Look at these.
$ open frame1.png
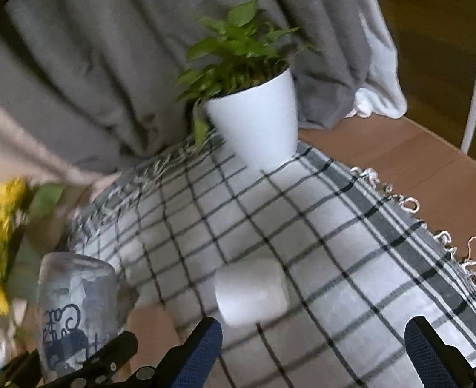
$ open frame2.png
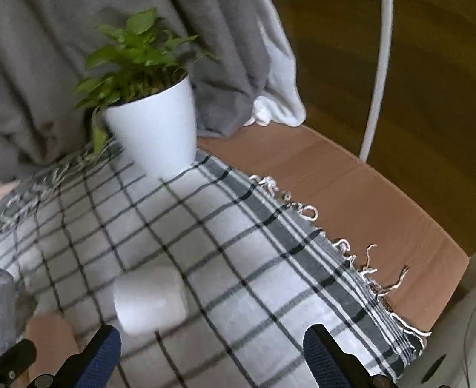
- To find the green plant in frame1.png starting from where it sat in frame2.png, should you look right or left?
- Right
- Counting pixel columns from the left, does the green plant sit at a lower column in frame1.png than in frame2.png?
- No
